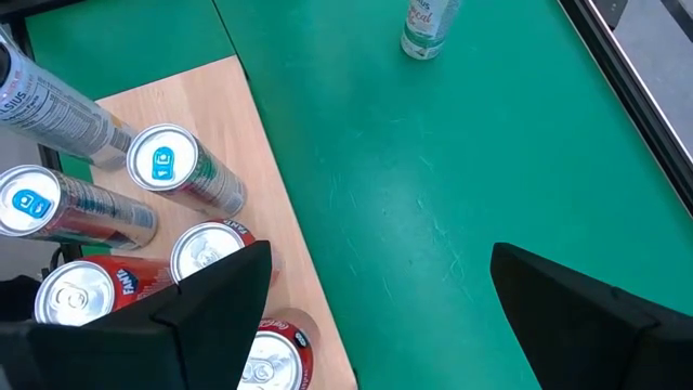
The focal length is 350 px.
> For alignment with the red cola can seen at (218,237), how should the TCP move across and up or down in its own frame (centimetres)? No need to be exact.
The in-plane displacement from the gripper axis to the red cola can seen at (218,237) amounts to 11 cm left and 6 cm down.
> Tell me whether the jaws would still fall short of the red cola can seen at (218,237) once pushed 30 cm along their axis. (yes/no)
no
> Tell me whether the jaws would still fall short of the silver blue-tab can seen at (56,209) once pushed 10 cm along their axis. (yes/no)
yes
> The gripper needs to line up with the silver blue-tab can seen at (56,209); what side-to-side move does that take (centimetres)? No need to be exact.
22 cm left to line up with the silver blue-tab can seen at (56,209).
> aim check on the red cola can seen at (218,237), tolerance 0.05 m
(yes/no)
no
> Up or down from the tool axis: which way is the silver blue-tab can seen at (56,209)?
To aim directly at the silver blue-tab can seen at (56,209), the end effector must shift, in its own frame, down.
